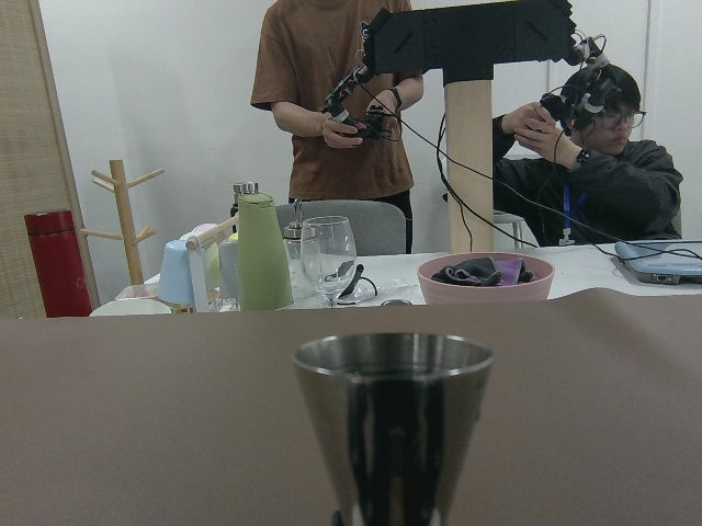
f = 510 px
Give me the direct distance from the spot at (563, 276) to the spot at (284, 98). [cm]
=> The distance is about 94.0 cm.
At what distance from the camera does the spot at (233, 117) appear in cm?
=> 243.1 cm from the camera.
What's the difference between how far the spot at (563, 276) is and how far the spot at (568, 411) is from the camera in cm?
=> It's 65.0 cm deeper.
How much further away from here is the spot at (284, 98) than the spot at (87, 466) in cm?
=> by 116.0 cm
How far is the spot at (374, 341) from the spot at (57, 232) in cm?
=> Straight line: 72.8 cm.
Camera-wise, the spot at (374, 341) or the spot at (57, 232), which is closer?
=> That would be the spot at (374, 341).
